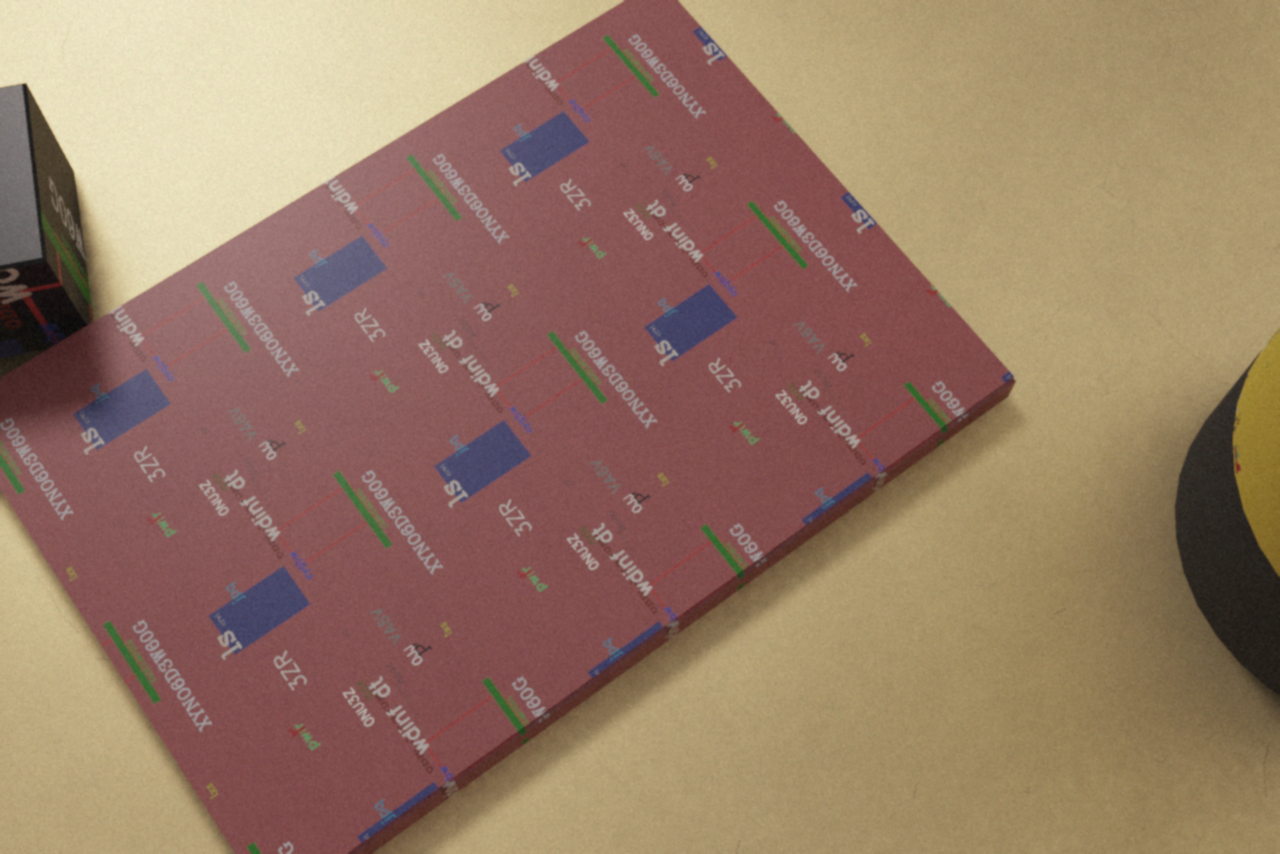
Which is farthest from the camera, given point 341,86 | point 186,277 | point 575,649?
point 341,86

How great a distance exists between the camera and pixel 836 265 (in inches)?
15.87

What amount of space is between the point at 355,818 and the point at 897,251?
0.173 m

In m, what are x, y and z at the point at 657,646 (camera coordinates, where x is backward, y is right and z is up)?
(-0.376, 0.004, -0.047)

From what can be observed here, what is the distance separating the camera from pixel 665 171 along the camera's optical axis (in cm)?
41.2

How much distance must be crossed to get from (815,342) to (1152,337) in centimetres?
8.0

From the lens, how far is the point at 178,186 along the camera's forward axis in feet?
1.376

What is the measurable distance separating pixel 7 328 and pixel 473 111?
0.116 meters

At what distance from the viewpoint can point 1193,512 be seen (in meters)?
0.378

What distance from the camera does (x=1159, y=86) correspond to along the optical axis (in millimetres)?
434

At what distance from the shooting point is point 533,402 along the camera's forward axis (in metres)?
0.389

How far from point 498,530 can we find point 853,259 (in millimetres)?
102

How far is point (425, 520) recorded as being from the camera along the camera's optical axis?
14.89 inches

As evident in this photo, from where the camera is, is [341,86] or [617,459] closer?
[617,459]

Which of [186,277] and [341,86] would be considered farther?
[341,86]

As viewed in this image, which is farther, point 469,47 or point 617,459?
point 469,47

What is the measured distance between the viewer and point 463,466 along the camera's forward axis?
0.383 meters

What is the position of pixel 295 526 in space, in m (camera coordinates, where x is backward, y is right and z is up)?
(-0.377, -0.073, -0.021)

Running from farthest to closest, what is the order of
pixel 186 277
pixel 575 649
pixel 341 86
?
pixel 341 86
pixel 186 277
pixel 575 649

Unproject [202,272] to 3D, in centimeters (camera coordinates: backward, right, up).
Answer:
(-40.0, -9.9, 3.5)

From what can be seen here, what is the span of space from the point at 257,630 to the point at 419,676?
0.035 metres

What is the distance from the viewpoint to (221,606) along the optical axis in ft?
1.214

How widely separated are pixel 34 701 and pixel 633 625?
0.415ft
